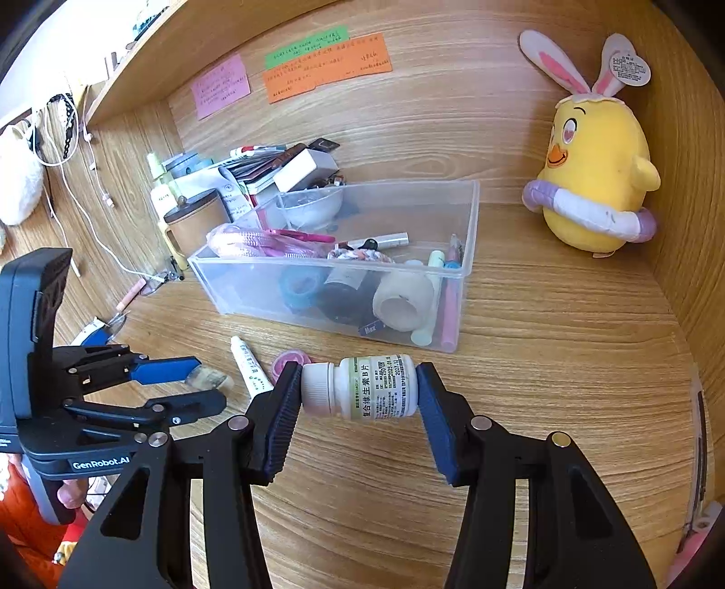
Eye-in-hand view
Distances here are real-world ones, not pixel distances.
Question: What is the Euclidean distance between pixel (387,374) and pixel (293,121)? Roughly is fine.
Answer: 0.43 m

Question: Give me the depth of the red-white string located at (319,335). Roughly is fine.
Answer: The camera can't see the red-white string from here.

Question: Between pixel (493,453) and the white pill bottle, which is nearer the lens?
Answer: Pixel (493,453)

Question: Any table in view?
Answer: Yep

